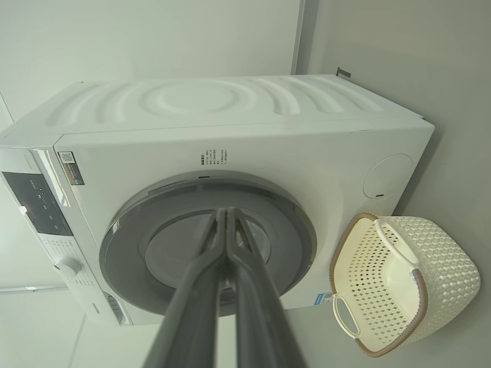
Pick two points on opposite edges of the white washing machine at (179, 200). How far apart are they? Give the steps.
Physical size ≈ 75.3 cm
Opposite edges: (19, 207), (402, 192)
Size in pixels = √((402 - 19)² + (207 - 192)²) = 383 px
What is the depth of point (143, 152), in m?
0.41
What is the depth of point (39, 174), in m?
0.41
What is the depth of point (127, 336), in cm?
126.0
